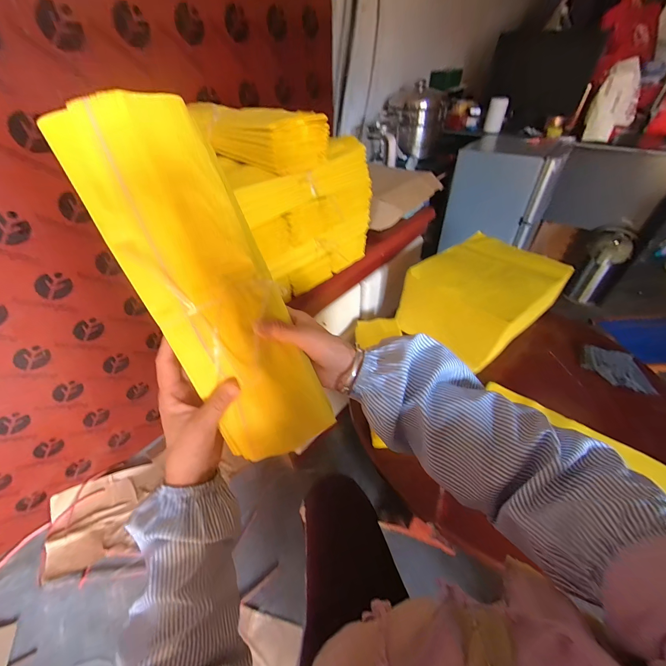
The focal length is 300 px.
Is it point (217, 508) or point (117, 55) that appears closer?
point (217, 508)

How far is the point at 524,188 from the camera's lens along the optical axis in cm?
132.0

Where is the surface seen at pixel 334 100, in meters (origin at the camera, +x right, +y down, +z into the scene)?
(0.004, -0.895, 1.171)

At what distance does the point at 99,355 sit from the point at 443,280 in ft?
3.285

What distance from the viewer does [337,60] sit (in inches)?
42.99

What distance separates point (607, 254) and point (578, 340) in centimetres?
116.8

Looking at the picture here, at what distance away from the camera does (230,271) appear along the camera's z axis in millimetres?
295

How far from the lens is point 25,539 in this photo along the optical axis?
94.1 cm

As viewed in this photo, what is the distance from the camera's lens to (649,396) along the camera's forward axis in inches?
28.15

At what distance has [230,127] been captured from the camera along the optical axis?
0.561m

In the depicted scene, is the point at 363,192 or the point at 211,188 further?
the point at 363,192

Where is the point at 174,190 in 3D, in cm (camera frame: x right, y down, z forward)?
(-14.4, -12.8, 26.9)

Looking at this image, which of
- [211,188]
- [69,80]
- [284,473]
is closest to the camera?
[211,188]

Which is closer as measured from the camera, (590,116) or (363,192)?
(363,192)

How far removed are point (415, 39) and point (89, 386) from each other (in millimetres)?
2117

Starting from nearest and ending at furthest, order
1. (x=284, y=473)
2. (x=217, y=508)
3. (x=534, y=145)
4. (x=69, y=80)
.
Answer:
(x=217, y=508), (x=69, y=80), (x=284, y=473), (x=534, y=145)

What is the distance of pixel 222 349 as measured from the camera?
0.955ft

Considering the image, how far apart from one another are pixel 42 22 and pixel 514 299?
1.104 meters

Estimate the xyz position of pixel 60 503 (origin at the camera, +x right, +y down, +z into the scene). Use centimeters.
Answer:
(-91.8, 57.4, 98.8)

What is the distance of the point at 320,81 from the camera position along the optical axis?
1.026 metres

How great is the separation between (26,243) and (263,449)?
76.6 cm

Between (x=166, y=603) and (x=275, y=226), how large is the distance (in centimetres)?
51.2

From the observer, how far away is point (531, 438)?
0.283 meters
